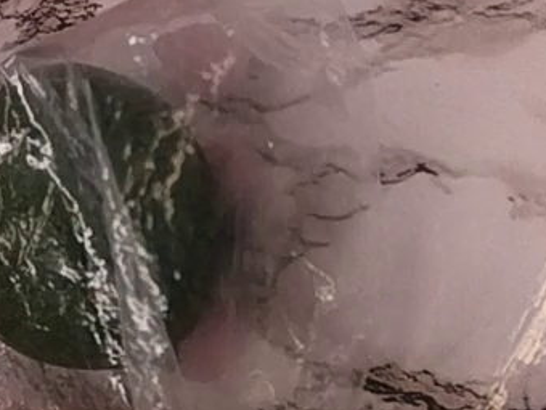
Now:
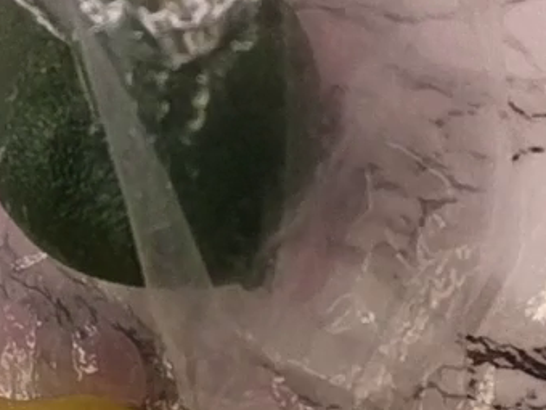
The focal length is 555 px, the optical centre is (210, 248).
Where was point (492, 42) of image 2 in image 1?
[333, 120]
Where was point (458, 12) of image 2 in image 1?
[308, 97]
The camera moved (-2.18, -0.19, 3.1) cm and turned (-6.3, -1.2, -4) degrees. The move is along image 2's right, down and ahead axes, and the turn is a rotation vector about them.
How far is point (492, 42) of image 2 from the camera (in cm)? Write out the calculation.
Same point in image 1: (333, 120)
Lens distortion: too large to triangulate
Estimated depth ≈ 9.9 cm
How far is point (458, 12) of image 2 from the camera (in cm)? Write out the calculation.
Same point in image 1: (308, 97)
Lens distortion: too large to triangulate
Estimated depth ≈ 10.5 cm
